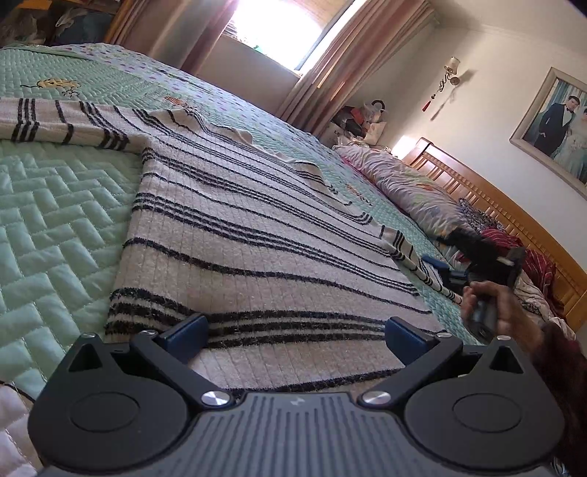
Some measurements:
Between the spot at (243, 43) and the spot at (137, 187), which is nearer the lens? The spot at (137, 187).
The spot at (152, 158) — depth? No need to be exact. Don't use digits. Twenty-three centimetres.
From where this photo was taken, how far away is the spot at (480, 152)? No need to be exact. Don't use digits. One hundred fifty-seven centimetres.
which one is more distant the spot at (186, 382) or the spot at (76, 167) The spot at (76, 167).
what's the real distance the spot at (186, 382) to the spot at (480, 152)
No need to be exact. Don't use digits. Two hundred nineteen centimetres.
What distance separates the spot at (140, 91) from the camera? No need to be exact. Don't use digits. Forty-four centimetres.
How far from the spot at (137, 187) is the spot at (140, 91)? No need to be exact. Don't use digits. Forty-three centimetres.
